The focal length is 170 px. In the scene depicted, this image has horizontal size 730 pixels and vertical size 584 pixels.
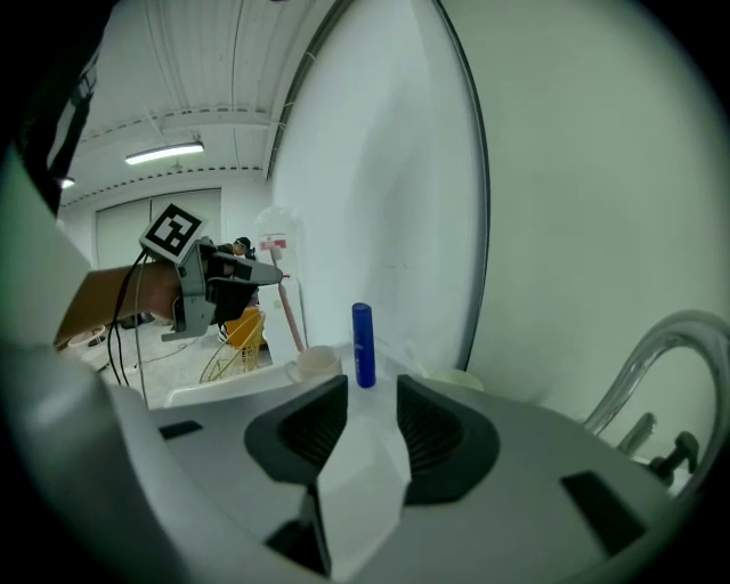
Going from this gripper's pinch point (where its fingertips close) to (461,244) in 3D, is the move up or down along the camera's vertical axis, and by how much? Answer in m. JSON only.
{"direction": "up", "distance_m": 0.138}

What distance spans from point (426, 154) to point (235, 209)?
13.381 feet

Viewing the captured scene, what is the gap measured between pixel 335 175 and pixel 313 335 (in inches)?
36.42

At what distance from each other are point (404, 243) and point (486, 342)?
28.8cm

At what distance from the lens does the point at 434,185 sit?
252mm

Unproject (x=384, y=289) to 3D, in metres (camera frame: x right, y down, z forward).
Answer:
(0.032, 0.001, 0.398)

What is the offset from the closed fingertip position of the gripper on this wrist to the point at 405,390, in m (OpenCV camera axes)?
(0.027, 0.005, -0.018)

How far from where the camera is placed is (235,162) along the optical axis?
93.25 inches

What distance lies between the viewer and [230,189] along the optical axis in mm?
2662

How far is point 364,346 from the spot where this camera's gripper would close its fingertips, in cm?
20.7

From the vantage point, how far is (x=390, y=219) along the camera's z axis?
0.351 meters

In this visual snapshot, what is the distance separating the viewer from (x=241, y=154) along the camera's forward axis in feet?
7.112

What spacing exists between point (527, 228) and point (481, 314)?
20.2 centimetres

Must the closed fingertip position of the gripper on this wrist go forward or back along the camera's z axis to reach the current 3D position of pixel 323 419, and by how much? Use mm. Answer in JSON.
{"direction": "back", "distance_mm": 30}

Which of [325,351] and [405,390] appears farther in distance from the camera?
[325,351]

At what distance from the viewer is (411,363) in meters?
0.334

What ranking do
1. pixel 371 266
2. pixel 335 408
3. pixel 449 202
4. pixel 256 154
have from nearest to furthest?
pixel 335 408, pixel 449 202, pixel 371 266, pixel 256 154

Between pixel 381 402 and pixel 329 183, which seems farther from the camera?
pixel 329 183

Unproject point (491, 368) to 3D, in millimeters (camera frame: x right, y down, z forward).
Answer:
(275, 184, 327)

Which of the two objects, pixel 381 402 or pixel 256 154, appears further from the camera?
pixel 256 154

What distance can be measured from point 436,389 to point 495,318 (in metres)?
0.338

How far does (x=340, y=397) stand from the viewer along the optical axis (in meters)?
0.095

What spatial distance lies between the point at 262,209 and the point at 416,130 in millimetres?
3885

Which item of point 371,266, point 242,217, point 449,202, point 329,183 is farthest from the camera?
point 242,217

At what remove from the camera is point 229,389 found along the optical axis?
0.276 meters

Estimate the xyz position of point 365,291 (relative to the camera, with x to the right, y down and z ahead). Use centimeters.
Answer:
(-1.5, 0.7, 46.6)

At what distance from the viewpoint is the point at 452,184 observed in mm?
262
